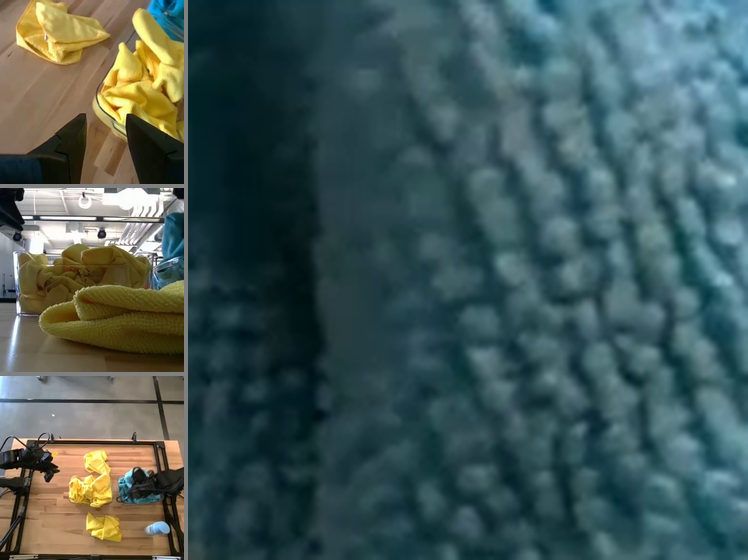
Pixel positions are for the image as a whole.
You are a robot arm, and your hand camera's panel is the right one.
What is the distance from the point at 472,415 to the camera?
64mm

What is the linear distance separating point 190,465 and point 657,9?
0.113 ft

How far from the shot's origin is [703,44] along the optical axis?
0.069 metres

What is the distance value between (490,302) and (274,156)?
1.4cm

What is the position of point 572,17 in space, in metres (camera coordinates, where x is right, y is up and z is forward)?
(0.005, 0.013, 0.064)

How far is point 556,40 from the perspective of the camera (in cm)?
6.3

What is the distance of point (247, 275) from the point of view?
0.068 m

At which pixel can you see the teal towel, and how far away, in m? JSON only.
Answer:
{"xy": [387, 526], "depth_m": 0.064}

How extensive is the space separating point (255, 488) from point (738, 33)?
0.036 m

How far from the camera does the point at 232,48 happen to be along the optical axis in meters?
0.065

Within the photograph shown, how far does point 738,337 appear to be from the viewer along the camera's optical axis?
0.224 feet

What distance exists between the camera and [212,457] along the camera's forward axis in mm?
68

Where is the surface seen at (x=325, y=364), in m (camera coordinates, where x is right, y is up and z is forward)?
(-0.008, -0.005, 0.067)

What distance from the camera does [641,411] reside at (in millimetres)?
66
